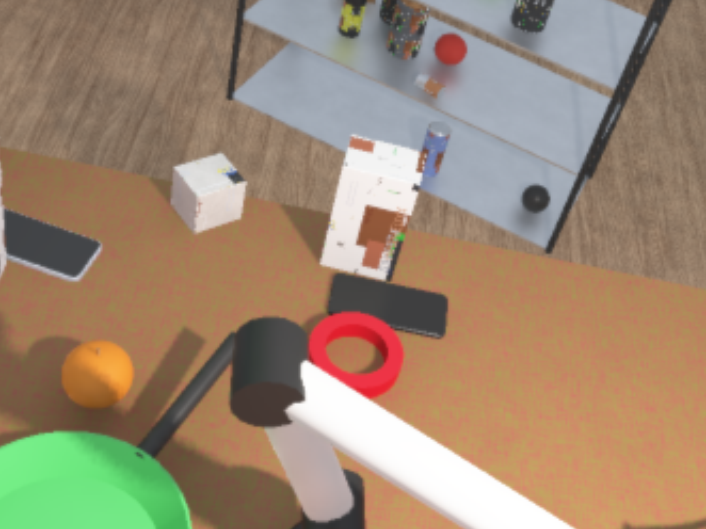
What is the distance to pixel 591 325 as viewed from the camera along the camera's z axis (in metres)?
1.40

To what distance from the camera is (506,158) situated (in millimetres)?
2597

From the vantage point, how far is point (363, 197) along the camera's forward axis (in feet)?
4.25

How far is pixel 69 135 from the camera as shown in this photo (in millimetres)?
2382

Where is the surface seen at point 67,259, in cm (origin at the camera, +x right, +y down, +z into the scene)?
(-34.2, -0.7, 131.0)

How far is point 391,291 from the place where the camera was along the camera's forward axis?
1.37 meters

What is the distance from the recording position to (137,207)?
1.40 m

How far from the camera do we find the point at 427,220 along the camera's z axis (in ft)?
7.88

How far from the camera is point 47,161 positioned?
1.43 metres

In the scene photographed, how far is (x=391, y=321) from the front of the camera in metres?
1.33

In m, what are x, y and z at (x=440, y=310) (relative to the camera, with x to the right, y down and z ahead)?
(0.112, 0.059, 1.360)
